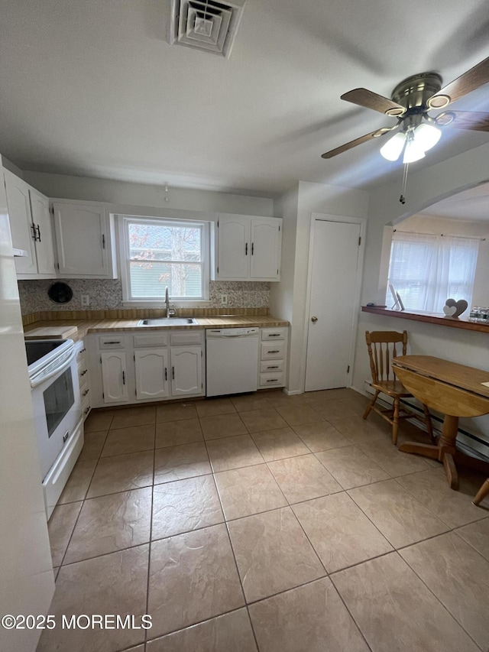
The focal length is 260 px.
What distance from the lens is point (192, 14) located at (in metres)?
1.03

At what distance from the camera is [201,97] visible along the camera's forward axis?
153 cm

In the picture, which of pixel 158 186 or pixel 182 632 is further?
pixel 158 186

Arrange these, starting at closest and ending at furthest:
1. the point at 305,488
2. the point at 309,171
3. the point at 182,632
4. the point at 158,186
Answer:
1. the point at 182,632
2. the point at 305,488
3. the point at 309,171
4. the point at 158,186

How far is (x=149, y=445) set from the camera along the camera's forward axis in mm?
2203

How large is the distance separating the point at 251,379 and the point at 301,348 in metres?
0.72

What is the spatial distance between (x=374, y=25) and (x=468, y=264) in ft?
14.4

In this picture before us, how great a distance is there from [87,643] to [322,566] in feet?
3.42

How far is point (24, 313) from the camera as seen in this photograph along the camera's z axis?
2486mm

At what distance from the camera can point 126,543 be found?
138cm

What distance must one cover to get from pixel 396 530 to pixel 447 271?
13.4 feet

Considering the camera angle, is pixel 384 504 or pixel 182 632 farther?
pixel 384 504

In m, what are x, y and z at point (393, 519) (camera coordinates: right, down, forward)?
(0.90, 1.16, 1.55)

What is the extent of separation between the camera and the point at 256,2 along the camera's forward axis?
987 mm

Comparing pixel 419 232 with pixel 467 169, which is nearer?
pixel 467 169

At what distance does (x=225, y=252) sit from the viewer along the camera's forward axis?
3086 mm

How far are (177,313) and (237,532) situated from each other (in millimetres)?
2415

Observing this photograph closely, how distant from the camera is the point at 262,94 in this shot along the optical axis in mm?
1485

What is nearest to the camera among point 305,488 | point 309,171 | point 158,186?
point 305,488

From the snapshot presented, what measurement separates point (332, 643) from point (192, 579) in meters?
0.63

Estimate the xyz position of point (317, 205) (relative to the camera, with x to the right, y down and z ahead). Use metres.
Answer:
(0.82, -1.36, 2.90)

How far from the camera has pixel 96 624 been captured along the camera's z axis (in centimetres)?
106

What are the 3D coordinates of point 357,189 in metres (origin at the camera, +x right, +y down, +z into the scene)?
(1.33, -1.59, 3.01)
